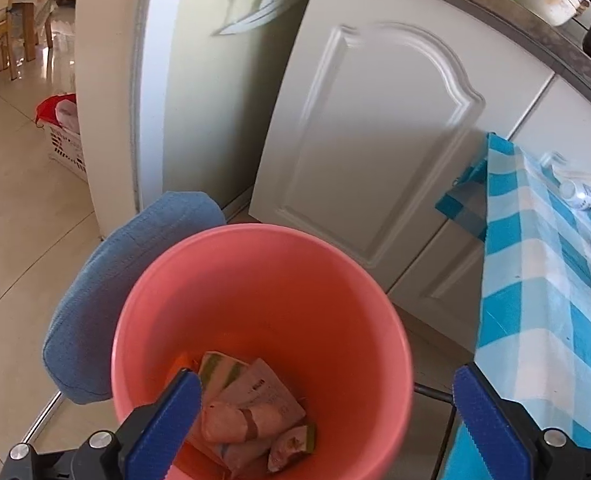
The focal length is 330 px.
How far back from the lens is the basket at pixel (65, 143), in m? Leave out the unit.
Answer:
0.867
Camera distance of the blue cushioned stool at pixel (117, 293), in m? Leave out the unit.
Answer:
0.254
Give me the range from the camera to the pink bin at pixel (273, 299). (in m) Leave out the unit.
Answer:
0.327
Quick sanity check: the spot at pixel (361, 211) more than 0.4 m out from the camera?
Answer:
yes
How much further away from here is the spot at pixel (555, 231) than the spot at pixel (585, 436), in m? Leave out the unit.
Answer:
0.152
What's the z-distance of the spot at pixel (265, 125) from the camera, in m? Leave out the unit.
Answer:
0.820
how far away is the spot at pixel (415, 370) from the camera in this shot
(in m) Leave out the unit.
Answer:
0.745
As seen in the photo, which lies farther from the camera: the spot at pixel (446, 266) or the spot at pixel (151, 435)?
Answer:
spot at pixel (446, 266)
